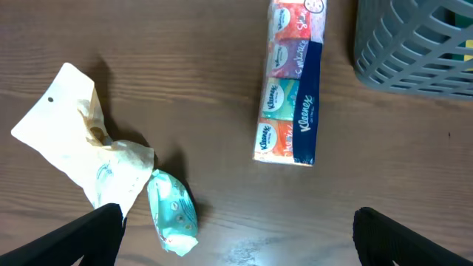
If the tissue pack tows the small teal packet at [171, 210] behind it, which way is the pair heading in the image, right or left?
Right
To guard the small teal packet at [171, 210] against a sideways collision with the tissue pack, on which side of the small teal packet at [171, 210] should a bumper go, left or right?
Right
If you pan a magnifier upward starting at the photo's bottom edge, which of the tissue pack or the small teal packet at [171, 210] does it pass over first?
The small teal packet
